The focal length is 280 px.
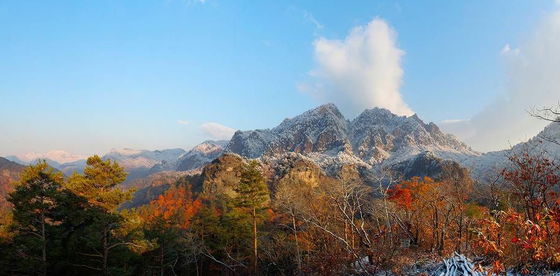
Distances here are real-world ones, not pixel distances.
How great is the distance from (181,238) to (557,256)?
23275 mm

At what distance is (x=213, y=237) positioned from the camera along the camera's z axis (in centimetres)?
2858

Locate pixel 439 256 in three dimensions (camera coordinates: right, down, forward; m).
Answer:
(7.86, 5.85, 13.57)

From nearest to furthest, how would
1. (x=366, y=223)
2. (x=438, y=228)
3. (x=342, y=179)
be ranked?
(x=342, y=179), (x=438, y=228), (x=366, y=223)

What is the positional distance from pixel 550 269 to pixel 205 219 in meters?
25.2

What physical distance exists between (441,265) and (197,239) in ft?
69.8

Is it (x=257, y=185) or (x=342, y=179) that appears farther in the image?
(x=257, y=185)

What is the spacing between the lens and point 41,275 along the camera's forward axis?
680 inches

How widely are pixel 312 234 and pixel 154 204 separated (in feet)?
203

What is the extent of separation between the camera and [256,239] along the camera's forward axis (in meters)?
22.5

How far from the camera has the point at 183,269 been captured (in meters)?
28.3

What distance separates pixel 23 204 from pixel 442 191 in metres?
28.7

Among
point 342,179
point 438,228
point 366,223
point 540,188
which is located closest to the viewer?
point 540,188

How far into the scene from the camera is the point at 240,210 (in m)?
24.8

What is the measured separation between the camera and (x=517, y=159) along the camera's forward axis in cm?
1121

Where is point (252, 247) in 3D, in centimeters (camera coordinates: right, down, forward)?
(-236, 976, 2496)

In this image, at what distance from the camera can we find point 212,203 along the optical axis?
50.0 meters

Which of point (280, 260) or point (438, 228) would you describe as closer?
point (438, 228)

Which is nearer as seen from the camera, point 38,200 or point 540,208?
point 540,208

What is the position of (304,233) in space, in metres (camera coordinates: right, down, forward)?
(2.28, 8.77, 25.57)

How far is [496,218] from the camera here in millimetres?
7356

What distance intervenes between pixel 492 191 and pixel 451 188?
7.87 m

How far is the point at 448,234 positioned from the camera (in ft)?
72.3
